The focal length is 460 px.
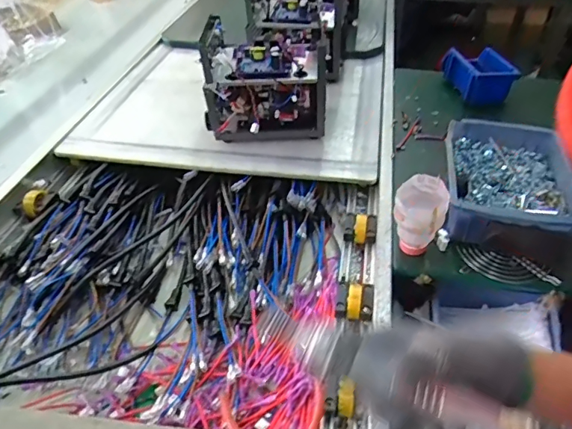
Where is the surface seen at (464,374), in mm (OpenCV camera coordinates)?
(133, 119, 333)

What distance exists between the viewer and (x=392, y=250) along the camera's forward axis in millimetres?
656

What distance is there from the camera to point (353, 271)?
0.721 metres

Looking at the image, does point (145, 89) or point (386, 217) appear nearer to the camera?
point (386, 217)

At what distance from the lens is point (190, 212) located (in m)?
0.824

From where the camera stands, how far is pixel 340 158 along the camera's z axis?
2.737 feet

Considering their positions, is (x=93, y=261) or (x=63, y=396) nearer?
(x=63, y=396)

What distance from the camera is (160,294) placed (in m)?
0.723

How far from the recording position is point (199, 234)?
31.09 inches

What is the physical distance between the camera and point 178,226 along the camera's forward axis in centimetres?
82.9

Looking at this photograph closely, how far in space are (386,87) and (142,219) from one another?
610 mm

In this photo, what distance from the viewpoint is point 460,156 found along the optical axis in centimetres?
73.5

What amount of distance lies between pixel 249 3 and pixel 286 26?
10.8 centimetres

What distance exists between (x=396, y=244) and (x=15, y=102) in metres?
0.893

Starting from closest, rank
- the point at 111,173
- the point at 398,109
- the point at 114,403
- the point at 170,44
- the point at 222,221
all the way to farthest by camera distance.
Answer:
the point at 114,403
the point at 222,221
the point at 111,173
the point at 398,109
the point at 170,44

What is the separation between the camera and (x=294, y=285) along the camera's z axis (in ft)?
2.259

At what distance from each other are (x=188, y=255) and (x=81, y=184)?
26.0 centimetres

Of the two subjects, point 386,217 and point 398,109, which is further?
point 398,109

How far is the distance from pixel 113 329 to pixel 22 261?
0.602 feet

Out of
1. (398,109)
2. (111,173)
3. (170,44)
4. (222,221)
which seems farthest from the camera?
(170,44)

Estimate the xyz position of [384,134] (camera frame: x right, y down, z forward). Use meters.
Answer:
(0.193, -0.157, 0.887)

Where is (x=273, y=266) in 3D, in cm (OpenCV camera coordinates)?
(-1.9, 8.1, 72.0)

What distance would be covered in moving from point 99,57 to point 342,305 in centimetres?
90.9
